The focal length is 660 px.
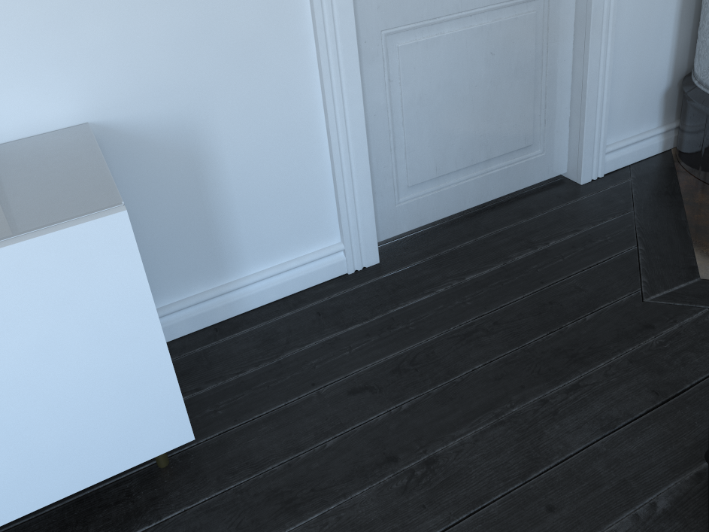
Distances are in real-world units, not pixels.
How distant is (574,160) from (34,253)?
2.05 m

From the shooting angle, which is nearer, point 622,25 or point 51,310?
point 51,310

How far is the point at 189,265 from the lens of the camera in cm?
201

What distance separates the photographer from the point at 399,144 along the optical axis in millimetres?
2227

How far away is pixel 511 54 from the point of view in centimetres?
225

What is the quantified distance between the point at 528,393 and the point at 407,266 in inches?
26.4

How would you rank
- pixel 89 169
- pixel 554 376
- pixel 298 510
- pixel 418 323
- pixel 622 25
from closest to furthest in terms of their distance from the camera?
pixel 298 510 → pixel 554 376 → pixel 418 323 → pixel 622 25 → pixel 89 169

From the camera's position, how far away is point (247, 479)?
1637 millimetres

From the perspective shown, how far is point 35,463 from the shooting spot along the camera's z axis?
4.67 ft

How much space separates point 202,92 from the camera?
1770mm

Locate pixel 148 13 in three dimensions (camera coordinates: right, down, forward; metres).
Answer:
(-0.52, -0.63, 1.61)

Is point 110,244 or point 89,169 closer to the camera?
point 110,244

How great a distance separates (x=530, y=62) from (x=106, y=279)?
1.68 m

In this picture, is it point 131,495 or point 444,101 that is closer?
point 131,495

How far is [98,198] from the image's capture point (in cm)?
921

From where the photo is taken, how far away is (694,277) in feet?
6.78

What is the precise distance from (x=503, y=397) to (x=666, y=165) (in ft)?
4.85

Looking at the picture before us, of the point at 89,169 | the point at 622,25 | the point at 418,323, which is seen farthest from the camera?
the point at 89,169

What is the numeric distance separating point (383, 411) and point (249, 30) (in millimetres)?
1071

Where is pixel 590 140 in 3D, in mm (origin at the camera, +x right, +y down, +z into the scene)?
(917, -485, 2520)

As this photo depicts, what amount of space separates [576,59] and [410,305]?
114cm

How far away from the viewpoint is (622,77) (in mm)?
2483

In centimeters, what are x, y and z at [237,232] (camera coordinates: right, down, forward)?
(-36, -10, 203)
